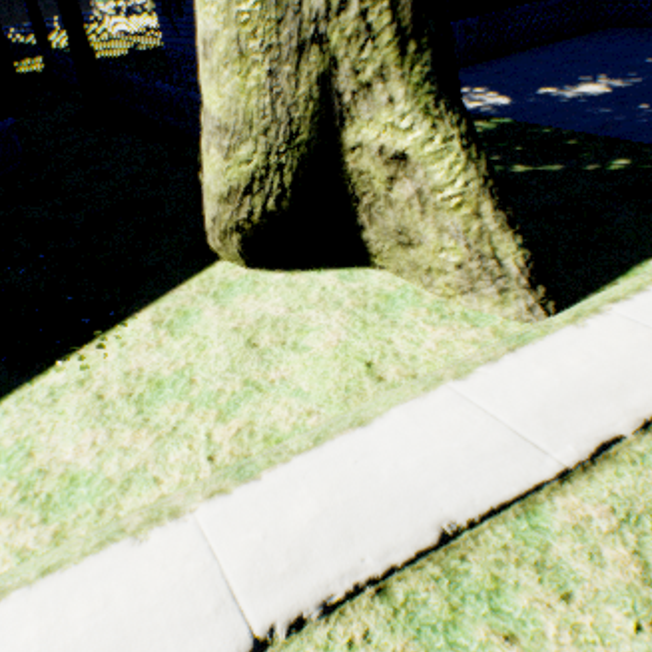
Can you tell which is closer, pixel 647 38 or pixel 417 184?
pixel 417 184

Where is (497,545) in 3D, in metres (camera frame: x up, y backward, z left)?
(-1.27, -3.87, -0.98)

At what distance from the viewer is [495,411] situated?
16.0 feet

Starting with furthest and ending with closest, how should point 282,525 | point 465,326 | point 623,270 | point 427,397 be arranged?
point 623,270, point 465,326, point 427,397, point 282,525

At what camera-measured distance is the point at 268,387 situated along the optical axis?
562 cm

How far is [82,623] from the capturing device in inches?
145

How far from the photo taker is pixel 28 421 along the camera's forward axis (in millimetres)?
5588

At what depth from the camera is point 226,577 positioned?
3869 millimetres

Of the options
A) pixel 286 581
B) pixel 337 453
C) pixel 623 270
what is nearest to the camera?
pixel 286 581

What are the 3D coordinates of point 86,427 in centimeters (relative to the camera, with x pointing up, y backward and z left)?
(-87, -542, 208)

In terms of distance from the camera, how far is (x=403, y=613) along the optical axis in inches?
140

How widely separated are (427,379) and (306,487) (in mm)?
1455

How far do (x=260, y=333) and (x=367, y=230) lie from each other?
1747 mm

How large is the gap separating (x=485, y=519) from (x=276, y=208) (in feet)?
14.1

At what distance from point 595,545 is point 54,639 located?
10.2ft

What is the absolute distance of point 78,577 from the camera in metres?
3.97

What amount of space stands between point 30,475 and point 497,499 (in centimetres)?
351

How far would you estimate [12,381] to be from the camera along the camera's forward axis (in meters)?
6.19

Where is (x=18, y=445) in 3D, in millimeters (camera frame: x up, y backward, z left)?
(-1017, -5310, 2632)

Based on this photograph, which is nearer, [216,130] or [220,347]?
[220,347]

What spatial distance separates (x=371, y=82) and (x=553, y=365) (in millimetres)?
3200

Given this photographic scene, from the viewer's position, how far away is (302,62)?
6.45 metres

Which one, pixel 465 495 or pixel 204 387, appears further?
pixel 204 387
